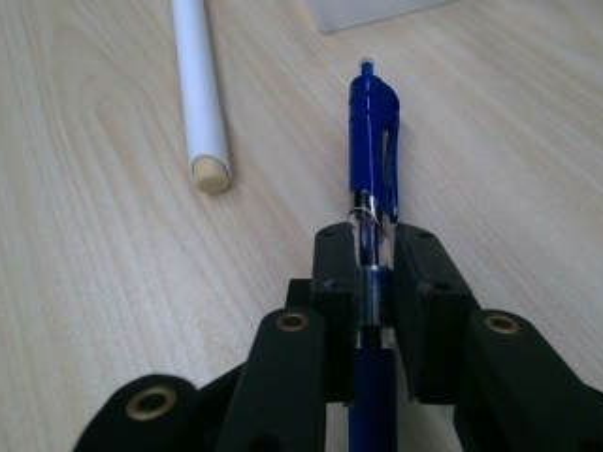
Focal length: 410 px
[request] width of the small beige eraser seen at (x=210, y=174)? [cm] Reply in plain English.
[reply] Maybe 1.0 cm.
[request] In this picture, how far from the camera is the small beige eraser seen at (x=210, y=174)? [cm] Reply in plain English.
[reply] I'd estimate 12.8 cm.
